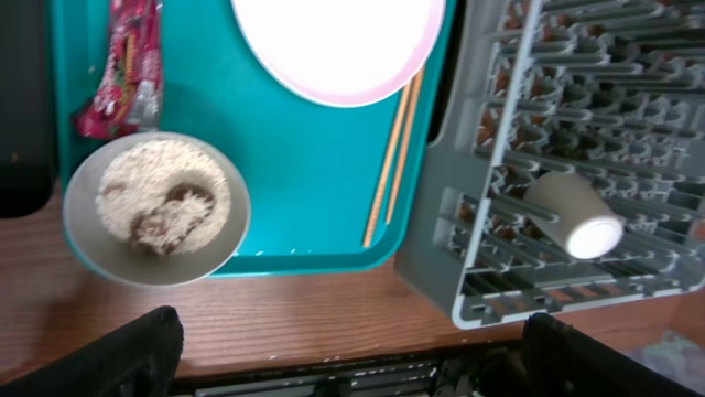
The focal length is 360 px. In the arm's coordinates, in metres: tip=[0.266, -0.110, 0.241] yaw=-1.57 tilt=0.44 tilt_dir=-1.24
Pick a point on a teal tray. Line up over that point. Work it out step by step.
Teal tray: at (304, 148)
Going straight down, the gripper lands at: (236, 155)
Error right in the picture: about 0.061 m
Error up in the picture: about 0.002 m
Picture right, in the arm's axes = (cos(yaw), sin(yaw)) = (cos(-1.57), sin(-1.57)) = (0.001, -1.000)
Picture up, in the arm's axes = (-sin(yaw), cos(yaw)) = (1.000, 0.001)
Move = error right * picture right + error up * picture up = 0.061 * (0.001, -1.000) + 0.002 * (1.000, 0.001) = (0.002, -0.061) m
Target = tip + move = (0.266, -0.110) + (0.002, -0.061) = (0.268, -0.171) m
Length of the move = sqrt(0.002^2 + (-0.061)^2) = 0.061 m
Lined up before the move (within 0.02 m)? 0.061 >= 0.02, so no
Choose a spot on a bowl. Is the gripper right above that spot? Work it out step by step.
Bowl: at (133, 268)
Going straight down, the gripper lands at: (236, 155)
Error right in the picture: about -0.087 m
Error up in the picture: about -0.076 m
Picture right, in the arm's axes = (cos(yaw), sin(yaw)) = (cos(-1.57), sin(-1.57)) = (0.001, -1.000)
Picture up, in the arm's axes = (-sin(yaw), cos(yaw)) = (1.000, 0.001)
Move = error right * picture right + error up * picture up = -0.087 * (0.001, -1.000) + (-0.076) * (1.000, 0.001) = (-0.076, 0.087) m
Target = tip + move = (0.266, -0.110) + (-0.076, 0.087) = (0.190, -0.023) m
Length of the move = sqrt((-0.076)^2 + 0.087^2) = 0.116 m
Lined up (within 0.02 m)? 0.116 >= 0.02, so no
